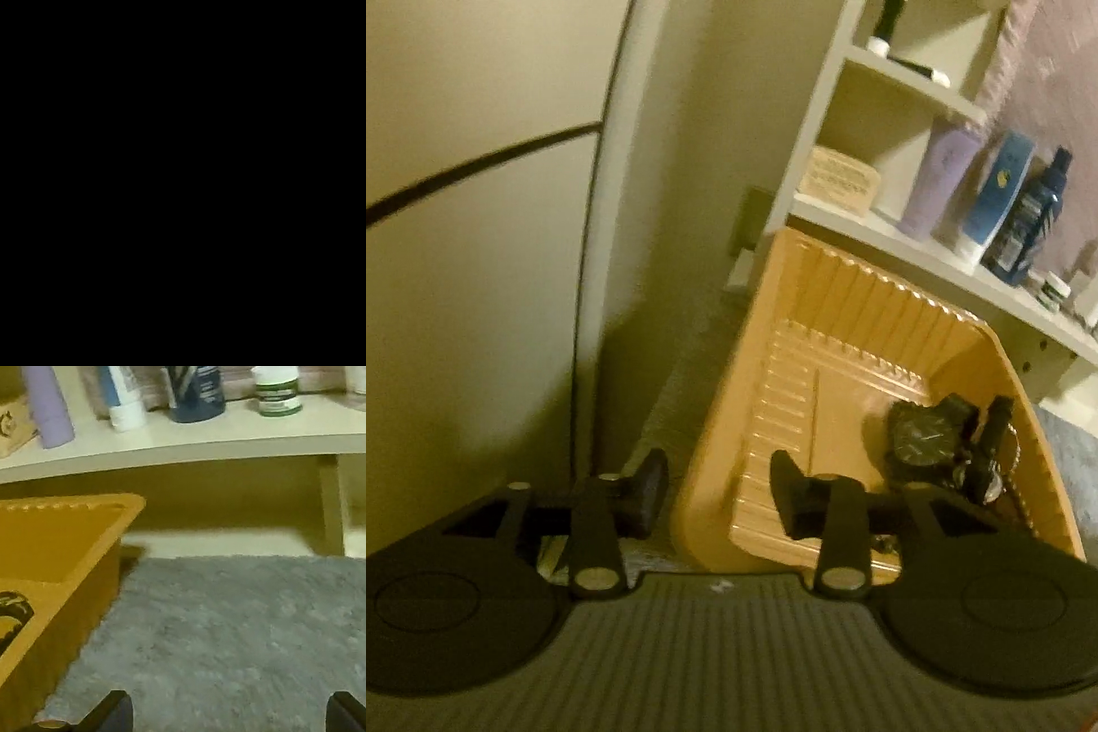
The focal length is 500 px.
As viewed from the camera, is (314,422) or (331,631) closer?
(331,631)

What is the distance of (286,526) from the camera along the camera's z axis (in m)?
0.396

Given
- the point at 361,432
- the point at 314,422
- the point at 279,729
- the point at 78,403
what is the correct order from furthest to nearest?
the point at 78,403 > the point at 314,422 > the point at 361,432 > the point at 279,729

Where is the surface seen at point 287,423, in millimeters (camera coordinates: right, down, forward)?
(65, -80, 312)

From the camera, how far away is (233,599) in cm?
32.4

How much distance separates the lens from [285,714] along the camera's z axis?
23.9 cm

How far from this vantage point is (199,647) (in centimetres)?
29.6

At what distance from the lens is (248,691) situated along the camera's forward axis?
258 mm

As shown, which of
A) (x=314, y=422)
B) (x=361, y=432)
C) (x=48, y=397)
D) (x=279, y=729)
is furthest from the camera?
(x=48, y=397)

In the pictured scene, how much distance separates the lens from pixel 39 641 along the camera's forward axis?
268 mm

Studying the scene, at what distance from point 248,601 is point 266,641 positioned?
40mm

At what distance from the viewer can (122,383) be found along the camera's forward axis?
0.354 meters

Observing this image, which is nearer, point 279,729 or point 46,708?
point 279,729

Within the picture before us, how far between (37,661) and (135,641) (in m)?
0.067

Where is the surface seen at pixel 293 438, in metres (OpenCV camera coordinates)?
(0.064, -0.066, 0.293)

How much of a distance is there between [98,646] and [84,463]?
0.133 meters

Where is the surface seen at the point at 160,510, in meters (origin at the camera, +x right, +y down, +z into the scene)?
(-0.020, -0.034, 0.450)

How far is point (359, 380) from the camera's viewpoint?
292mm

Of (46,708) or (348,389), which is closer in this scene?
(46,708)

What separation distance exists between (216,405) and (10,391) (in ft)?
0.736

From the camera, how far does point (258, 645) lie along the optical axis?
28.4 centimetres

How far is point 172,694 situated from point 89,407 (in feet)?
0.878

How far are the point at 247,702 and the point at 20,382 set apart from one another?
36.1 centimetres
